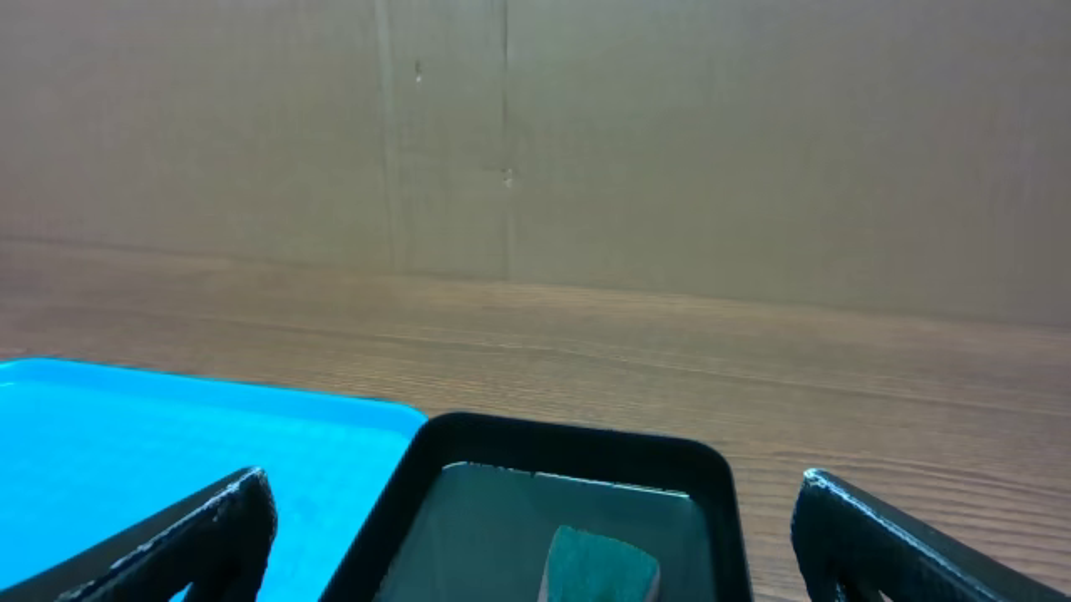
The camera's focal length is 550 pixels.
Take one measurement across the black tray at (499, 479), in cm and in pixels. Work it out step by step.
True span ≈ 19.5 cm
Opposite edges: (375, 507), (735, 507)
Span in pixels = 735 − 375 = 360 px
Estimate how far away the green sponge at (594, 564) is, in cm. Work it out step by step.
True span ≈ 5.4 cm
Opposite edges: (546, 564), (656, 564)
Span in pixels = 656 − 546 = 110 px
Distance = focal length × true span / span in pixels = 550 × 5.4 / 110 = 27.0 cm
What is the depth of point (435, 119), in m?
0.60
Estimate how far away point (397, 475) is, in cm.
31.0
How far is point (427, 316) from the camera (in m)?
0.57
